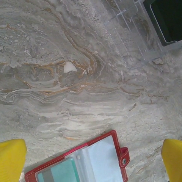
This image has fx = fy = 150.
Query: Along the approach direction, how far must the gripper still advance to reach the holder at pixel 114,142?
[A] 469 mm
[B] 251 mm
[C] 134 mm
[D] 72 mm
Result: C
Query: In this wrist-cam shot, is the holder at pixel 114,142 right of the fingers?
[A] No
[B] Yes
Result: B
